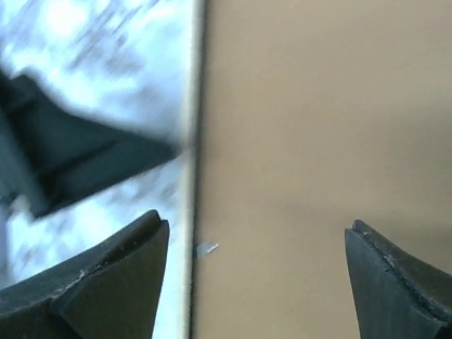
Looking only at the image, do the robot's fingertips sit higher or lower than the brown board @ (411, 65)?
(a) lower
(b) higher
a
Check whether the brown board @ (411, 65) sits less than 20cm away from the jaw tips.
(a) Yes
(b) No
a
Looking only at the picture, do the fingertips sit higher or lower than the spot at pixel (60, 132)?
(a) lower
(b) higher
a
